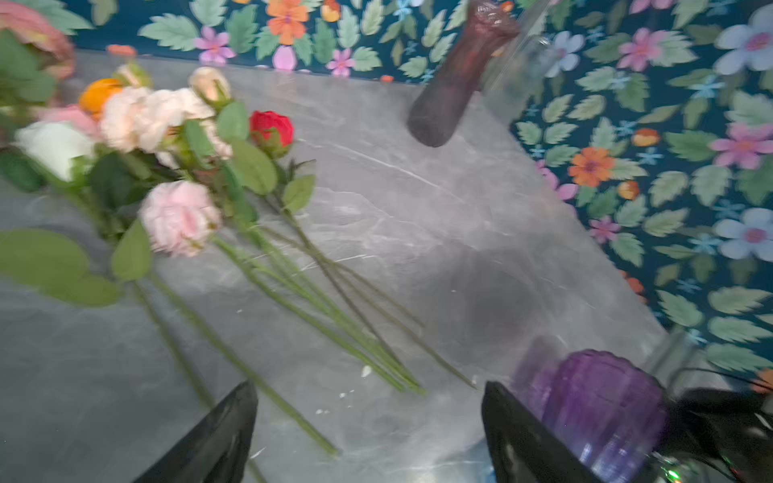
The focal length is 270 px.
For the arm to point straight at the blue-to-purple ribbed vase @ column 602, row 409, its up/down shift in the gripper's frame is 201 mm down.
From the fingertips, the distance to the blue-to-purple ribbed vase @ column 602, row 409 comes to 354 mm.
